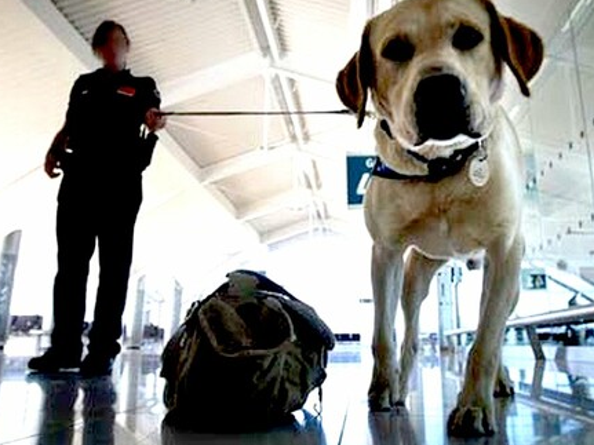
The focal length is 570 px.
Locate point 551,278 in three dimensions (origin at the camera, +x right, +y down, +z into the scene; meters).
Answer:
(2.46, 0.54, 5.40)

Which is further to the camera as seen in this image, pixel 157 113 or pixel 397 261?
pixel 157 113

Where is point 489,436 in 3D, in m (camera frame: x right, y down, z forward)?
(0.39, 0.44, 1.15)

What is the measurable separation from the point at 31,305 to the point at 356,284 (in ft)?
44.2

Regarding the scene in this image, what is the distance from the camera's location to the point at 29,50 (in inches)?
349

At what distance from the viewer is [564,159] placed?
5101 mm

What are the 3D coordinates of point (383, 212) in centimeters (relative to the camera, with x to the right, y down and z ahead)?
(24, -3, 159)

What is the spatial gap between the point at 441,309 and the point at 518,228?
8792 mm

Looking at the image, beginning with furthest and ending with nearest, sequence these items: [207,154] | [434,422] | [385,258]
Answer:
[207,154], [385,258], [434,422]

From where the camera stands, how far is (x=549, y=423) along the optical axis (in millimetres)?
1297

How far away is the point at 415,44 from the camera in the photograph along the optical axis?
1.49 m

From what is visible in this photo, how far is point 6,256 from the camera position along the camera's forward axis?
10.8 meters

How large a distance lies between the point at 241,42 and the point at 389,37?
9703 millimetres

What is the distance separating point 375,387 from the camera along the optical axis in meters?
1.65

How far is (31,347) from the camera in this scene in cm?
1112

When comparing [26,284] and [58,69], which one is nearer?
[58,69]

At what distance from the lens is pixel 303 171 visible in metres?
18.3

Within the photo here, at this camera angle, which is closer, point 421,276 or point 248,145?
point 421,276

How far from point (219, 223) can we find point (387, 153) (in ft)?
60.8

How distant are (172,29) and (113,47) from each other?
23.2 ft

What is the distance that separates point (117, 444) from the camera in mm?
1096

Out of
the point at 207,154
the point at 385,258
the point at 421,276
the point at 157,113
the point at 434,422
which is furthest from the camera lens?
the point at 207,154

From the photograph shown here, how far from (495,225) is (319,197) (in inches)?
794
